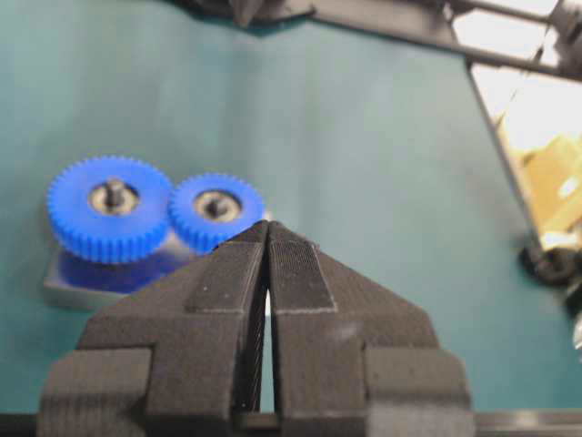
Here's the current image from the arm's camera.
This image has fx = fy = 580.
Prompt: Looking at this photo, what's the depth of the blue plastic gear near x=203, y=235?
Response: 376 millimetres

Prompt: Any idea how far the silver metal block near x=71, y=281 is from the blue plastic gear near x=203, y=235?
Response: 99 millimetres

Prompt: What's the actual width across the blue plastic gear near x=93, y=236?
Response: 77 millimetres

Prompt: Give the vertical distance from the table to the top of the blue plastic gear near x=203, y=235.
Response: 76 millimetres

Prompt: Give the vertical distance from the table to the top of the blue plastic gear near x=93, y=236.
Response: 68 millimetres

